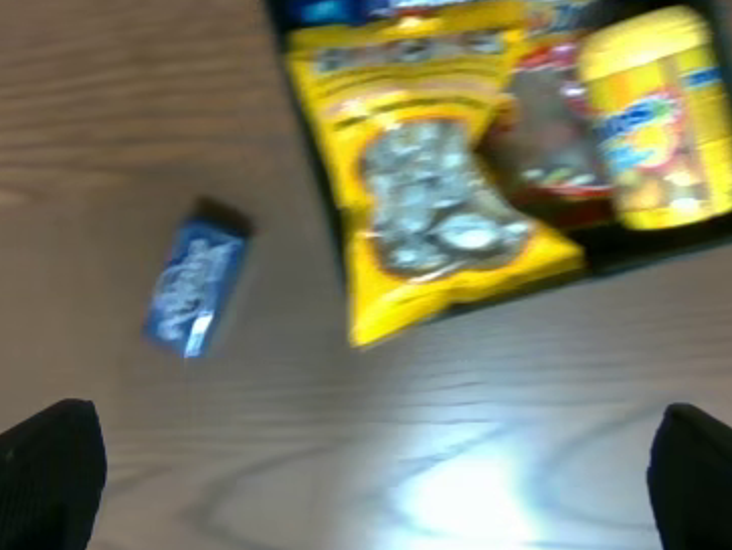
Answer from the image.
Where's the yellow snack packet seen at x=399, y=79 relative to the claw, left or right? right
How much approach distance remains between the fingertips and the yellow snack packet seen at x=399, y=79, in m? 0.219
